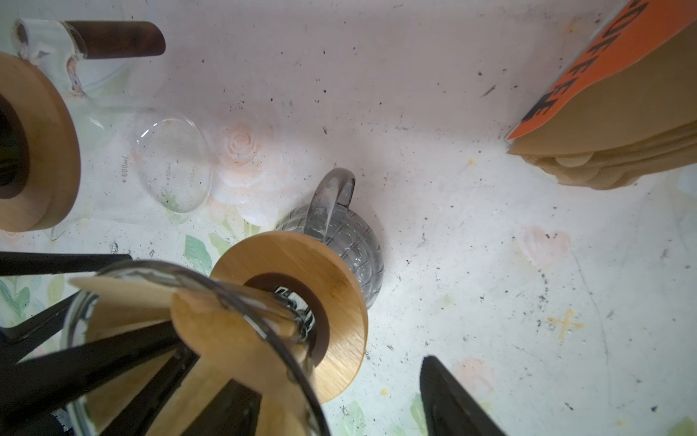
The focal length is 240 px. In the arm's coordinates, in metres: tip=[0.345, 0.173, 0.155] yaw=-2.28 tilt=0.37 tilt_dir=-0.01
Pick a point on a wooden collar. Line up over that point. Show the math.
Wooden collar: at (332, 302)
Where the gripper would land: (355, 320)
Gap right in the image: about -0.012 m
Gap up in the image: about 0.008 m
Image right, in the arm's axes = (cos(yaw), sin(yaw)) = (cos(-2.28), sin(-2.28)) = (-0.651, -0.759)
Image up, in the arm's axes = (-sin(yaw), cos(yaw)) = (0.759, -0.651)
Move = gap right * image right + gap up * image up = -0.012 * (-0.651, -0.759) + 0.008 * (0.759, -0.651) = (0.014, 0.004) m
Target = tip + move = (0.345, 0.173) + (0.014, 0.004) = (0.359, 0.177) m
Length of the move = sqrt(0.014^2 + 0.004^2) = 0.015 m
Lined up already (within 0.02 m)? 0.015 < 0.02, so yes
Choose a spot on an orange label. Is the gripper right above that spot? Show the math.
Orange label: at (605, 62)
Where the gripper would land: (355, 320)
Gap right in the image: about 0.129 m
Gap up in the image: about 0.128 m
Image right, in the arm's axes = (cos(yaw), sin(yaw)) = (cos(-2.28), sin(-2.28)) = (-0.651, -0.759)
Image up, in the arm's axes = (-sin(yaw), cos(yaw)) = (0.759, -0.651)
Move = gap right * image right + gap up * image up = 0.129 * (-0.651, -0.759) + 0.128 * (0.759, -0.651) = (0.013, -0.181) m
Target = tip + move = (0.345, 0.173) + (0.013, -0.181) = (0.358, -0.008) m
Length of the move = sqrt(0.013^2 + (-0.181)^2) = 0.181 m
Lined up (within 0.02 m)? 0.181 >= 0.02, so no
